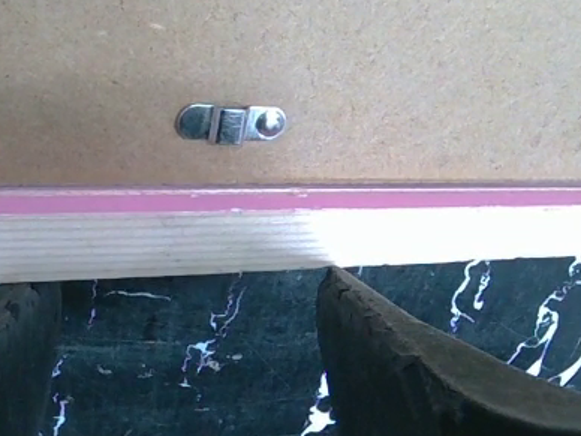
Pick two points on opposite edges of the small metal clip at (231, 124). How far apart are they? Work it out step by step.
Actual size ≈ 2.4 cm
Edge pixels: (177, 122), (285, 127)
Size in the image = √((285 - 177)² + (127 - 122)²) = 108 px
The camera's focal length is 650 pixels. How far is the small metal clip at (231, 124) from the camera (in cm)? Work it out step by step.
Distance from the camera = focal length · actual size / size in the image = 650 · 2.4 / 108 = 14.4 cm
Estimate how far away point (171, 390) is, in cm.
17.8
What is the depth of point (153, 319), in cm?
16.5
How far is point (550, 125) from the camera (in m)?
0.162
